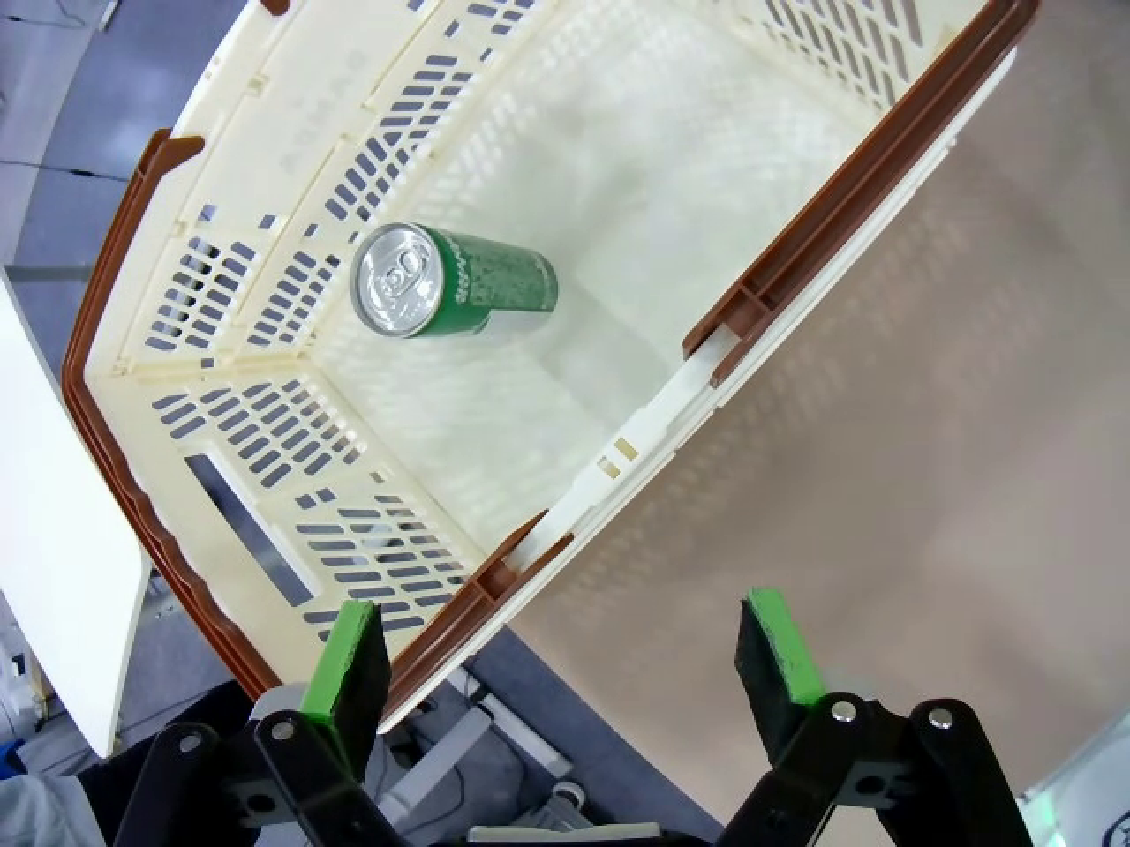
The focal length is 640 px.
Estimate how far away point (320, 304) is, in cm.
42.2
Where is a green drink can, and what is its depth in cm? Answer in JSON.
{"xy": [421, 281], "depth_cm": 26.5}
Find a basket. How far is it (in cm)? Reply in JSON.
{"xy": [301, 463], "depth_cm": 36.9}
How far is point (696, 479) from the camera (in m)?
0.369
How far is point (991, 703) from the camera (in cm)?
31.7
